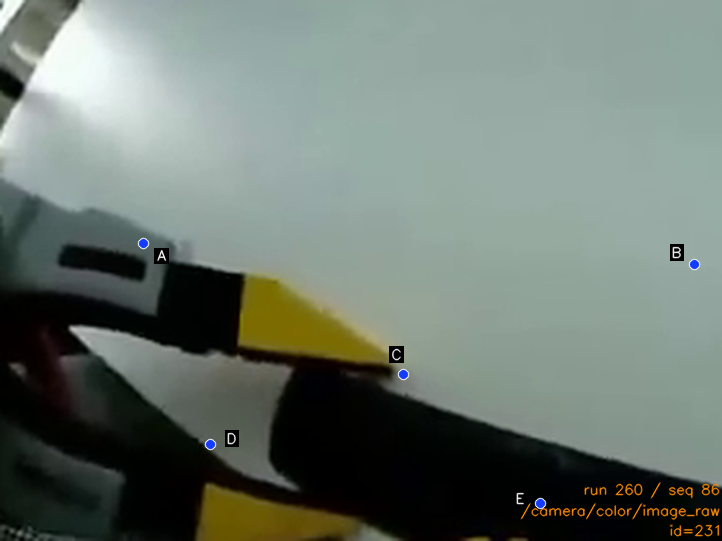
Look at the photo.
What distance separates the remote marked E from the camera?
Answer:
Roughly 118 mm.
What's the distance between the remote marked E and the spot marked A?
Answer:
My estimate is 130 mm.
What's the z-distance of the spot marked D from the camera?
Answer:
About 208 mm from the camera.
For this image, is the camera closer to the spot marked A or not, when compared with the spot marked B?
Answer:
no
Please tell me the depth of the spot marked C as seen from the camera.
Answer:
Approximately 172 mm.
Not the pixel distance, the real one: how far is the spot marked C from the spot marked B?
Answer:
I get 96 mm.
